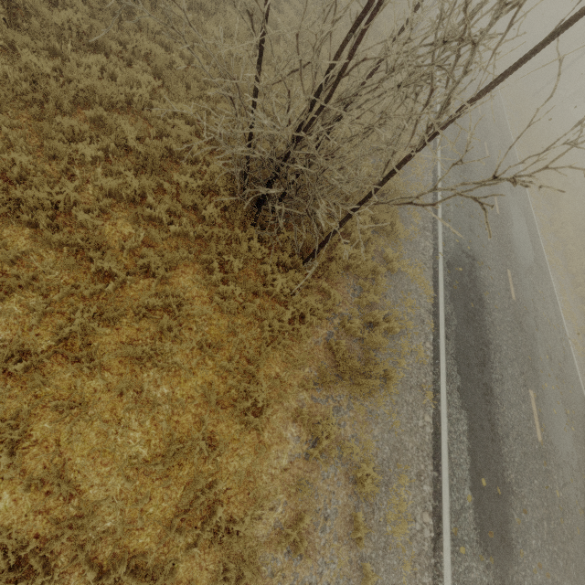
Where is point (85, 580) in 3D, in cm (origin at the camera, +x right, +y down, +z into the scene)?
(-269, 375, 380)

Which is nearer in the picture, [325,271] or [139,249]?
[139,249]

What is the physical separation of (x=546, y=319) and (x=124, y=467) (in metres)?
14.7

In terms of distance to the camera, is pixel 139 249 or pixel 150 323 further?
pixel 139 249

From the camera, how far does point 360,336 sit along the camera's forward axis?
282 inches

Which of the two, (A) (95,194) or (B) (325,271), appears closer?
(A) (95,194)

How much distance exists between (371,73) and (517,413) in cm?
949

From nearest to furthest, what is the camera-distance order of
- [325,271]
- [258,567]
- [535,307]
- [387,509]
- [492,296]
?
[258,567] < [387,509] < [325,271] < [492,296] < [535,307]

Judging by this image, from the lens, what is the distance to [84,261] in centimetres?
504

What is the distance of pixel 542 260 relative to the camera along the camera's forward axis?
556 inches

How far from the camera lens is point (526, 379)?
30.4ft

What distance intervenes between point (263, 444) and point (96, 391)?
9.76 feet

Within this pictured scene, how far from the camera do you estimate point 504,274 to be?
37.7 ft

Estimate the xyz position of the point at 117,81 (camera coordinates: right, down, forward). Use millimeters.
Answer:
(-4128, -4969, 6898)

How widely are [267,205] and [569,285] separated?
55.4 ft

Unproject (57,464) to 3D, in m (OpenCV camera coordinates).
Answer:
(-3.30, 2.41, 4.10)

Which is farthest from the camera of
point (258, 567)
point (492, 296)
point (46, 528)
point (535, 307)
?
point (535, 307)

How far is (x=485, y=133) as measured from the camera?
17938 millimetres

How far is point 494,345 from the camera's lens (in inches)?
365

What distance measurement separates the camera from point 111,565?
12.7 feet

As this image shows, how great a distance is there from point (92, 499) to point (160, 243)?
4329 mm

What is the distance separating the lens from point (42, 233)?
17.1 ft

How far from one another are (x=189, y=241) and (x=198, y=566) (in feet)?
18.6
